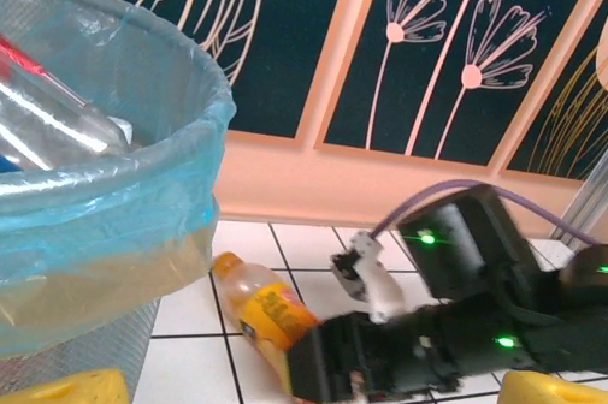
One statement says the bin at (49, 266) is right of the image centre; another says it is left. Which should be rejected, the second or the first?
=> the first
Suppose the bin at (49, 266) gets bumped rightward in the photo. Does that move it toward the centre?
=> yes
